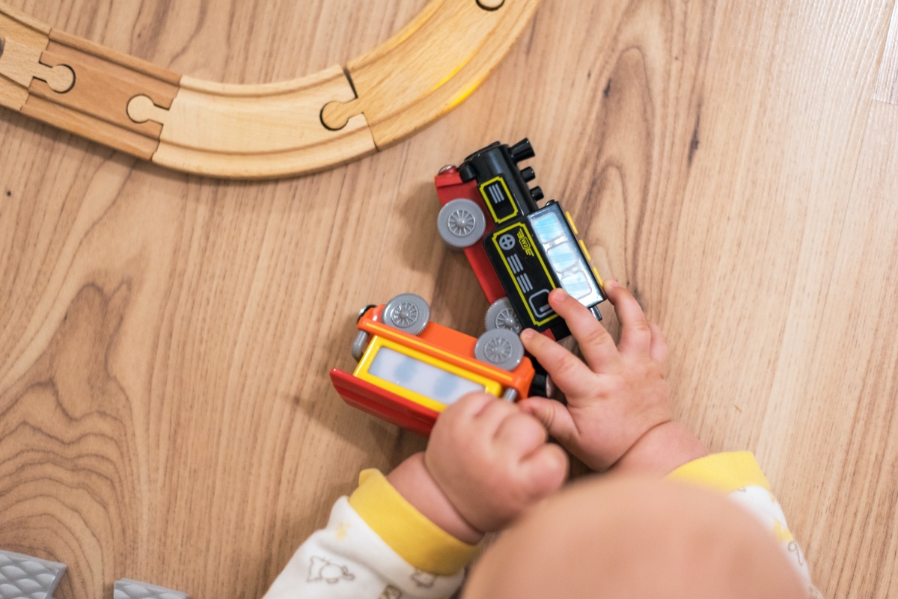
How far is the spot at 750,117 located from the toy train at pixel 506,279?
1) 6.5 centimetres
2) 3.0 centimetres
3) 14.0 centimetres
3
Estimate how far the yellow cuff at pixel 408,527 lies from the orange toy train car at pixel 426,365 in the physical scene.
1) 6.3 centimetres
2) 2.9 centimetres
3) 1.3 centimetres
1
Please tell me the depth of the yellow cuff at pixel 408,527 as seen from the camera.
1) 50.7 centimetres
2) 28.6 centimetres
3) 16.2 centimetres
4) 89.9 centimetres
2
the depth at the yellow window frame?
1) 126.2 centimetres
2) 62.3 centimetres
3) 255.7 centimetres
4) 30.8 centimetres
4
i need the depth for the toy train at pixel 506,279
1) 31.5 centimetres
2) 22.2 centimetres
1
